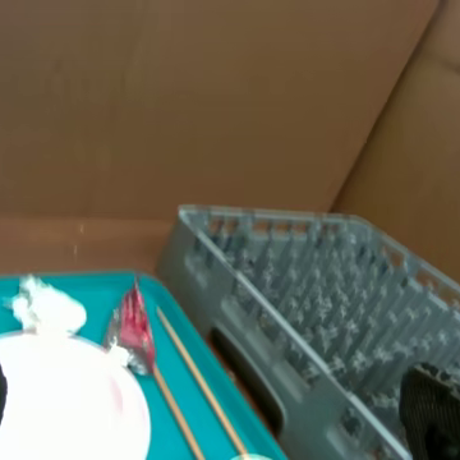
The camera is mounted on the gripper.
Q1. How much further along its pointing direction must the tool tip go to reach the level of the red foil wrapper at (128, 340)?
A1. It's 27 cm.

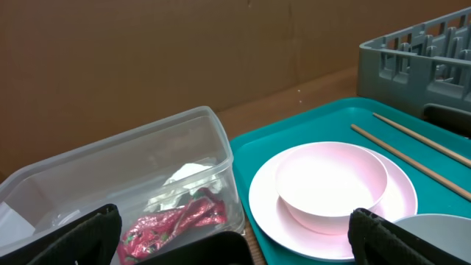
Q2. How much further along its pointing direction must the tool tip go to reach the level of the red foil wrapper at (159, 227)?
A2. It's 14 cm.

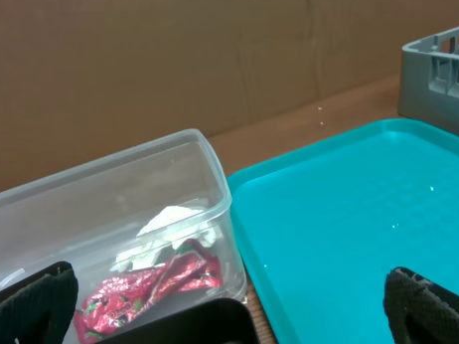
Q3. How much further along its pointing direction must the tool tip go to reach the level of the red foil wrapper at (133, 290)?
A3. It's 14 cm.

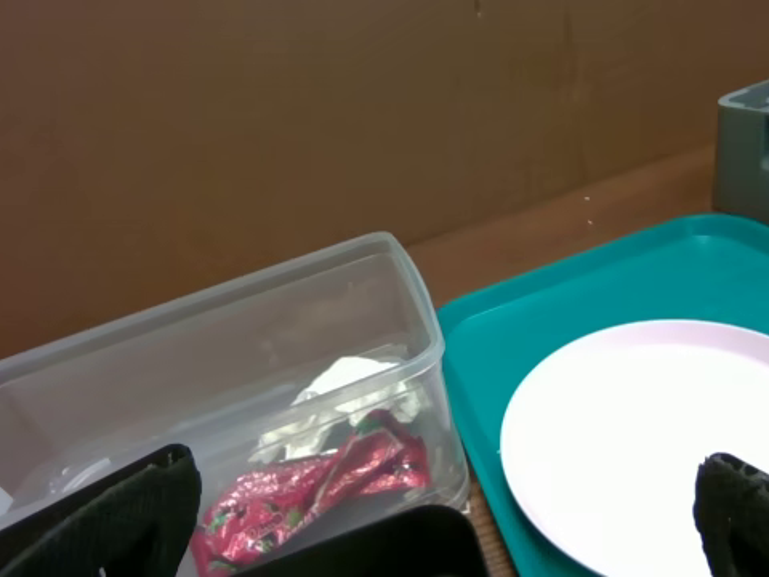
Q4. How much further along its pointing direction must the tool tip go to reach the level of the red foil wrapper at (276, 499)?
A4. It's 14 cm.

